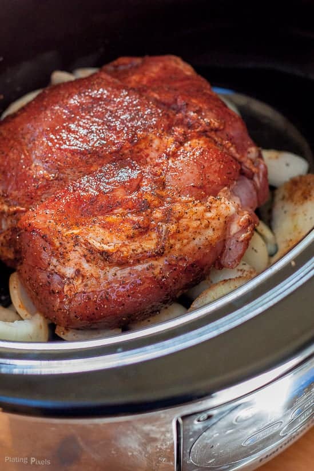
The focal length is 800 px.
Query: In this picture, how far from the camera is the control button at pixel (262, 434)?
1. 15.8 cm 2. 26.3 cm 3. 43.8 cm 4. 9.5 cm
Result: 3. 43.8 cm
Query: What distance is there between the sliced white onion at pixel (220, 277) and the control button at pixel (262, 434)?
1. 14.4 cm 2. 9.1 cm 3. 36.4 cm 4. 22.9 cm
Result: 1. 14.4 cm
